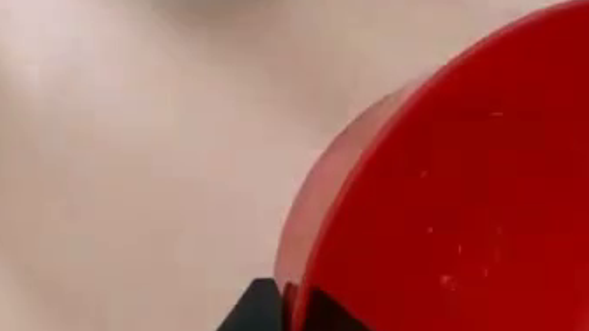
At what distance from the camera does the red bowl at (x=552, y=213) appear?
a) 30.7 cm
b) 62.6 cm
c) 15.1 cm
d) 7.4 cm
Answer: c
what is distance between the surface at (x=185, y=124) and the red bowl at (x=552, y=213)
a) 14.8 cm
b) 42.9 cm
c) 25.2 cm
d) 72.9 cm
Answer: c
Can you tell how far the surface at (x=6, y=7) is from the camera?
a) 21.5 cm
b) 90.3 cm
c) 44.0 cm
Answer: c
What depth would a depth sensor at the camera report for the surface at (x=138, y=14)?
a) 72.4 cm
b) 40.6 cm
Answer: b
